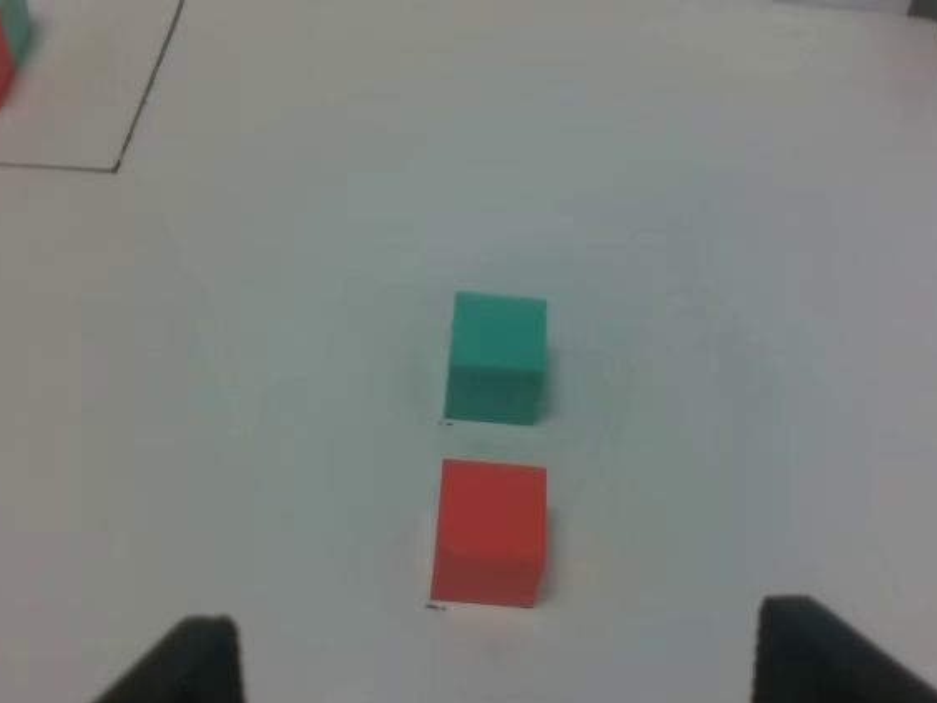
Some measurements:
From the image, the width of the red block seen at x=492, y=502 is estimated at 4 cm.
